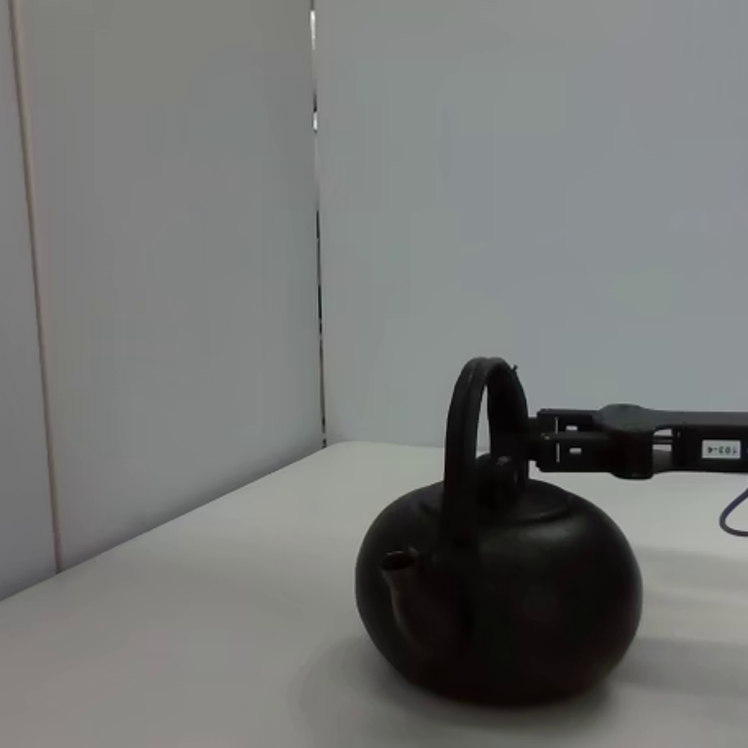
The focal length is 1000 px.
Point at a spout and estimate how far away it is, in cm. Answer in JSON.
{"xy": [424, 619], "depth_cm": 42.8}
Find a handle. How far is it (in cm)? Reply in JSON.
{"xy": [483, 376], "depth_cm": 46.5}
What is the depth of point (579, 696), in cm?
47.4
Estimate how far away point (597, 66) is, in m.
0.827
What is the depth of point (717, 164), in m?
0.799
